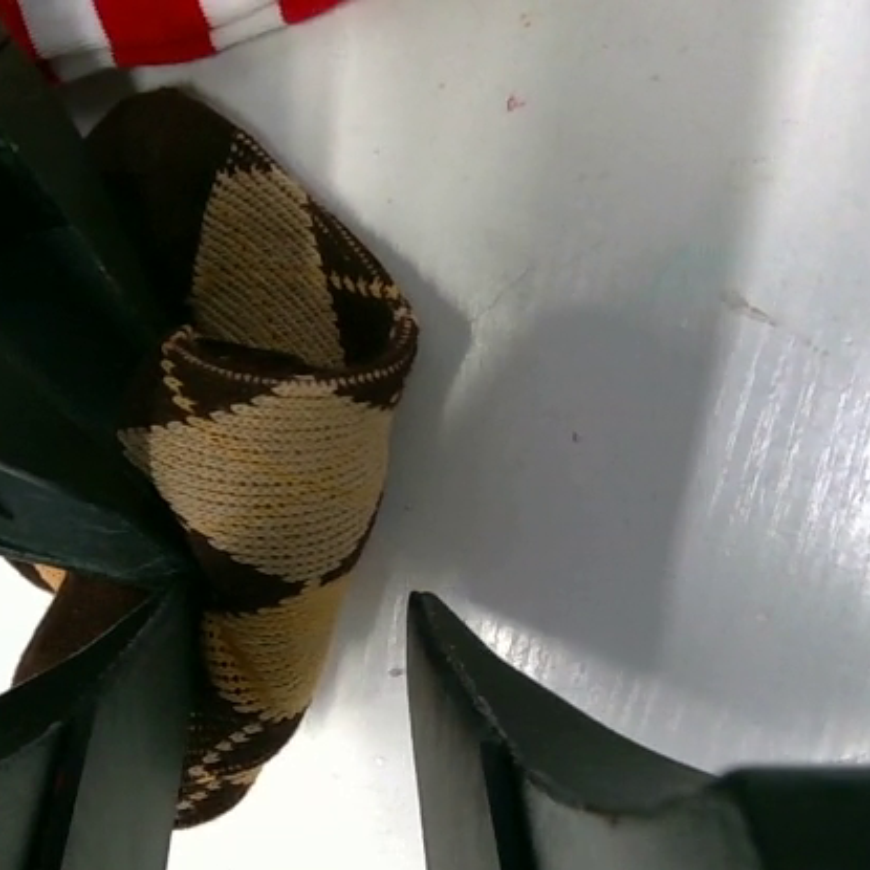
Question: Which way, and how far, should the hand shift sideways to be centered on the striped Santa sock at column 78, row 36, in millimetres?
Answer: Compared with the fingertips, the striped Santa sock at column 78, row 36 sits off to the side by 41 mm left.

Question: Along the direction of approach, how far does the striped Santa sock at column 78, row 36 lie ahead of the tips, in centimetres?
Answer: The forward offset of the striped Santa sock at column 78, row 36 from the gripper's fingertips along the gripper's axis is 7.7 cm.

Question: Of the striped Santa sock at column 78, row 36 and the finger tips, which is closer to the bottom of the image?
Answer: The finger tips are closer to the bottom edge than the striped Santa sock at column 78, row 36.

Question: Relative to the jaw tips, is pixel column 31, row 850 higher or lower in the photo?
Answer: Pixel column 31, row 850 is lower in the photo.

